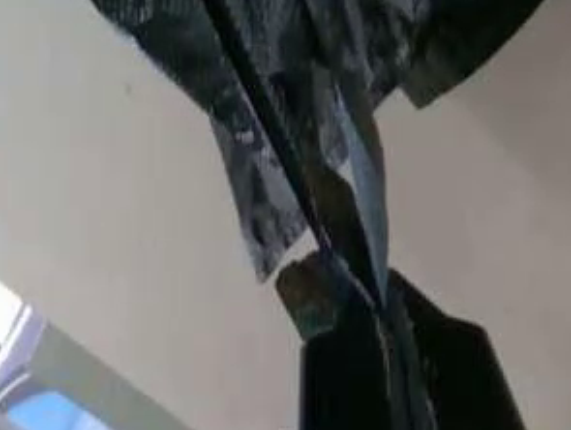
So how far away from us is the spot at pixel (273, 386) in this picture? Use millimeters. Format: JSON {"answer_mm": 628}
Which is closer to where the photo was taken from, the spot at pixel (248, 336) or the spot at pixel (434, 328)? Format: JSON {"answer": "spot at pixel (434, 328)"}
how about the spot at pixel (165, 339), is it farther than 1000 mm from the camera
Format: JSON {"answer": false}
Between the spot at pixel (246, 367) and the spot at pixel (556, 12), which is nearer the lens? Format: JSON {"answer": "spot at pixel (556, 12)"}
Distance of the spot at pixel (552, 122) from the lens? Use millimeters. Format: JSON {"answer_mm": 401}
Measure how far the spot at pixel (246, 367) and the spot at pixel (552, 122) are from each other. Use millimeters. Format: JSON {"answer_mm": 346}
